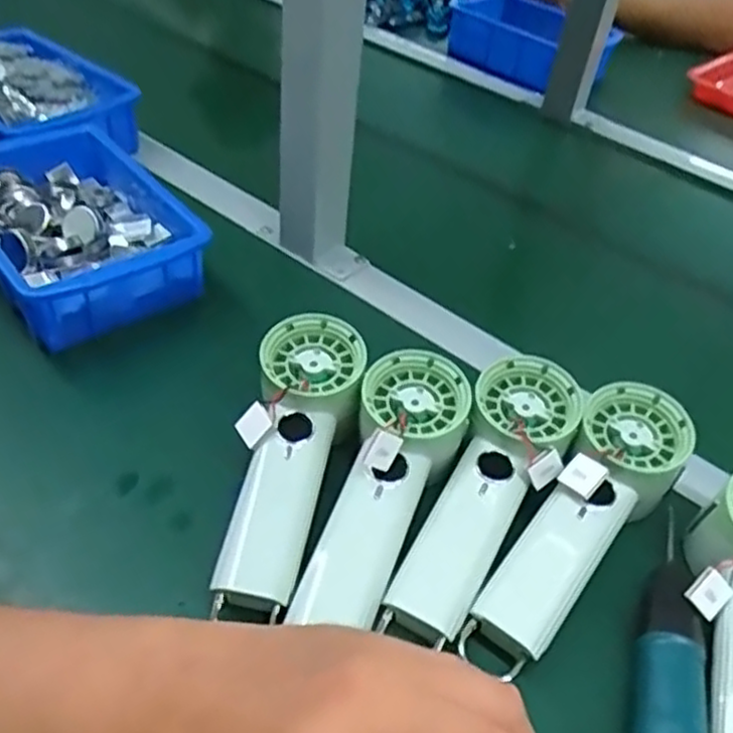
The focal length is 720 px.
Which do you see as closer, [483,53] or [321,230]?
[321,230]

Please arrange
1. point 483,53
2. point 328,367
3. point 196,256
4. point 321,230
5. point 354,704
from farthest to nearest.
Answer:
point 483,53 → point 321,230 → point 196,256 → point 328,367 → point 354,704

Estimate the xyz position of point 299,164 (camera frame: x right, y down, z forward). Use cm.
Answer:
(-5.1, -15.2, 55.0)

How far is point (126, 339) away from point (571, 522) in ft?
1.048

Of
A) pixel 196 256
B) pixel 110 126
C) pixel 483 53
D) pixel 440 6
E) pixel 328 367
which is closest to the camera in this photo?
pixel 328 367

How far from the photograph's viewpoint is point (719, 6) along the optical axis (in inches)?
44.00

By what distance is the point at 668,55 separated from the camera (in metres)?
1.096

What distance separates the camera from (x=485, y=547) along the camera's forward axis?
38.5 cm

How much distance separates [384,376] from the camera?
434 millimetres

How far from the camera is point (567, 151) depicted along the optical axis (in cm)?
90.6

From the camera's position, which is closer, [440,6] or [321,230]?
[321,230]

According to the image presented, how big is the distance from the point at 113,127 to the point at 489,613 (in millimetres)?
527

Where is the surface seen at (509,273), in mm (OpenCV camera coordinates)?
(204, -132, 1026)

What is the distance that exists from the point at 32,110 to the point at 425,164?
454 mm

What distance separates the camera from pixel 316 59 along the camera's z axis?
0.479 metres

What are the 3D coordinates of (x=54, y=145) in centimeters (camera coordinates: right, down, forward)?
(-25.4, -18.0, 59.7)

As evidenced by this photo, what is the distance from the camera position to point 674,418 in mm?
422

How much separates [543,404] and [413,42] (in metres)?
0.767

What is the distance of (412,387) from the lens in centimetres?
43.3

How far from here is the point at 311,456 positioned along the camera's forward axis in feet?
1.345

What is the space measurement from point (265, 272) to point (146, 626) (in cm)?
37.0

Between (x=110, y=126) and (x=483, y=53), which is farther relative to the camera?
(x=483, y=53)

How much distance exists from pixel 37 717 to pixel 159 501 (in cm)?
17.2
